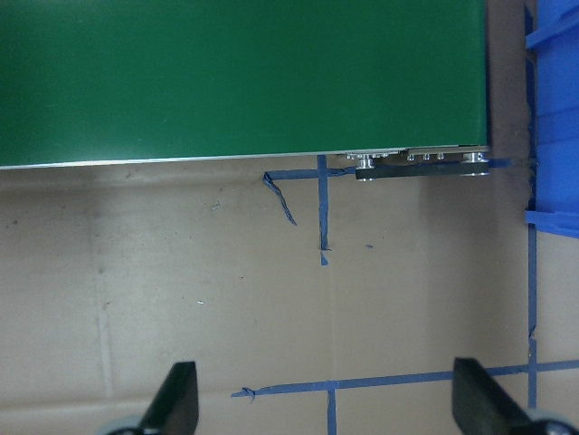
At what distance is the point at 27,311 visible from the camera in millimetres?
455

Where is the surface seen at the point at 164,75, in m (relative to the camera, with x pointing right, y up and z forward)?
(-0.114, 0.127, 0.377)

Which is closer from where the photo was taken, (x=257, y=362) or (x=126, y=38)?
(x=126, y=38)

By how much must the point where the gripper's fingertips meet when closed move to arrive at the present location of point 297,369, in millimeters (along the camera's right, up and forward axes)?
(-5, -114, 317)

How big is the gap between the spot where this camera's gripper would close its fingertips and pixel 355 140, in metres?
0.267

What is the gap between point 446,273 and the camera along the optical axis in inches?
18.86

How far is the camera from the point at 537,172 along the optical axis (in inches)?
18.45

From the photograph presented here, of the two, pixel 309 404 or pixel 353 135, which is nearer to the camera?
pixel 353 135

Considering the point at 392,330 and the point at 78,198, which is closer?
the point at 78,198

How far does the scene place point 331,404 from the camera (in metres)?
0.482

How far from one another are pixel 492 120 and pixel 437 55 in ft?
0.412

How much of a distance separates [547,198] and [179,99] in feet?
1.286

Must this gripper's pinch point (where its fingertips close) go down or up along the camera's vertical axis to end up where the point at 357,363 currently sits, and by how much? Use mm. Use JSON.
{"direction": "down", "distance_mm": 109}

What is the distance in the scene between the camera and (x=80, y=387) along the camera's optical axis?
18.30 inches

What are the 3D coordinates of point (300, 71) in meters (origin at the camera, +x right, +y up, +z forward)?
(0.009, 0.133, 0.384)

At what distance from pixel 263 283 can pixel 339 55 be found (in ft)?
0.812

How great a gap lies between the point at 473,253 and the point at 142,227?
1.215 feet

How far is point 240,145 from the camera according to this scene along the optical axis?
38.4cm

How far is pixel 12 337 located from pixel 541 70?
0.644 m

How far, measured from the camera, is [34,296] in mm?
454

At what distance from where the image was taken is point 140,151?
37.9cm

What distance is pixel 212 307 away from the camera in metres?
0.467

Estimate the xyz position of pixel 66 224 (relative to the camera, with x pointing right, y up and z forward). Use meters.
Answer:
(-0.241, -0.007, 0.451)

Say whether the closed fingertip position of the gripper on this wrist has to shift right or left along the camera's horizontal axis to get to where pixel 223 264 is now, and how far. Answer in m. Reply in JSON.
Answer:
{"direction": "left", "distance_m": 0.087}

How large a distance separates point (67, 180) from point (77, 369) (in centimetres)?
20.7
